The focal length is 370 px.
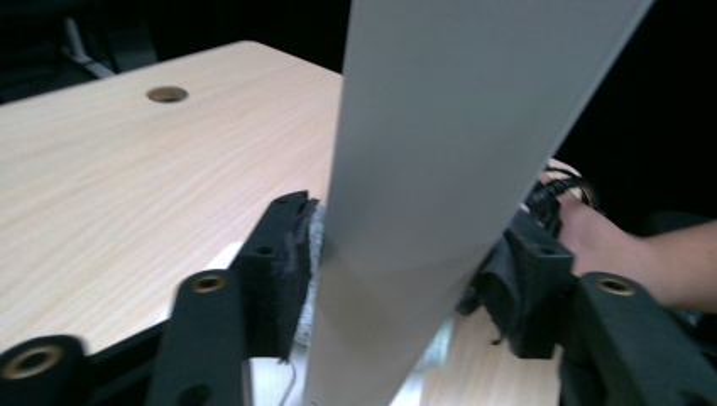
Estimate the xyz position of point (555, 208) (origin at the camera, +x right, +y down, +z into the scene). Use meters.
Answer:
(0.113, 0.003, 0.210)

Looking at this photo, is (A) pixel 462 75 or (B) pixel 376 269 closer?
(A) pixel 462 75

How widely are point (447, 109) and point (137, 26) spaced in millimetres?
2825

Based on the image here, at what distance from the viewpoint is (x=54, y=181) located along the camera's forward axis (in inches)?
12.89

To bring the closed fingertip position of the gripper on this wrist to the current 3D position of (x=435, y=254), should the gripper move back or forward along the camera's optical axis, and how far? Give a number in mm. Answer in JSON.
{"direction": "back", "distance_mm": 27}

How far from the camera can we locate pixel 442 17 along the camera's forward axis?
0.239ft

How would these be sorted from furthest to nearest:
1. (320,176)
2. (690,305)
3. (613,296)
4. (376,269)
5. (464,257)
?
(320,176), (690,305), (376,269), (464,257), (613,296)

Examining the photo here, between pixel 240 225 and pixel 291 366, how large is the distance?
14.2 cm

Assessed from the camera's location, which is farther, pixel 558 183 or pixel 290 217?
pixel 558 183

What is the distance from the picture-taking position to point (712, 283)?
0.239 m

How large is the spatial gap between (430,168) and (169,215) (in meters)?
0.294

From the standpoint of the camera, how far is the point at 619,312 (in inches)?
2.39

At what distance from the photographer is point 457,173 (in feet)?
0.297

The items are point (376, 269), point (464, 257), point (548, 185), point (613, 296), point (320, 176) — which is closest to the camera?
point (613, 296)

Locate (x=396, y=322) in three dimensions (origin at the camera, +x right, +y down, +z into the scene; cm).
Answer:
(1.3, 4.1, 12.8)

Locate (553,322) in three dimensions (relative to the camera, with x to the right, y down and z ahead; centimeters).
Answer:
(4.0, 2.5, 7.5)

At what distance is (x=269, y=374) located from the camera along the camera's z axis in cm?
22.2

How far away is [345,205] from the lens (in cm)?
10.6

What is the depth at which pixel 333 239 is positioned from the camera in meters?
0.113

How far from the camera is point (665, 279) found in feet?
0.778

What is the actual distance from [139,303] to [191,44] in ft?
4.670

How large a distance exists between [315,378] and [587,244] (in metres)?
0.178

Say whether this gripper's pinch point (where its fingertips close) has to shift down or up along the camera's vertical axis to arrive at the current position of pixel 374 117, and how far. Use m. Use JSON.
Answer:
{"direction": "up", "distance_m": 0.028}

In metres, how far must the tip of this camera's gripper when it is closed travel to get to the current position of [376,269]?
0.014

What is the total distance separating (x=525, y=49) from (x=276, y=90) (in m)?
0.507

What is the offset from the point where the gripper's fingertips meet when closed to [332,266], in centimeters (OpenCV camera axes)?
(-1.8, 1.3, 0.7)

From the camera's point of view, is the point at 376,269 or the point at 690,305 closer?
the point at 376,269
